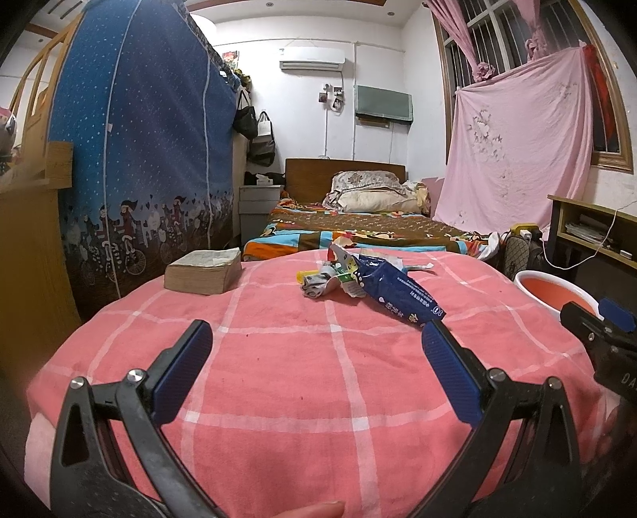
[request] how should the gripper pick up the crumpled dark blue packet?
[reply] close the jaws gently around its middle, since it looks soft and could get squashed or slip.
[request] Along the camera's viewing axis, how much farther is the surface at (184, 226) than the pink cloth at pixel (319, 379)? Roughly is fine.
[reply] 907 mm.
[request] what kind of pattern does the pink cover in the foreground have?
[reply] it has a plaid pattern of pale lines crossing over the pink.
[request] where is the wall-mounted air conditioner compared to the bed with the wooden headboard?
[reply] it's high up on the wall above the bed.
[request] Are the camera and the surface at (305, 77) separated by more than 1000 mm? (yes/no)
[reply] Yes.
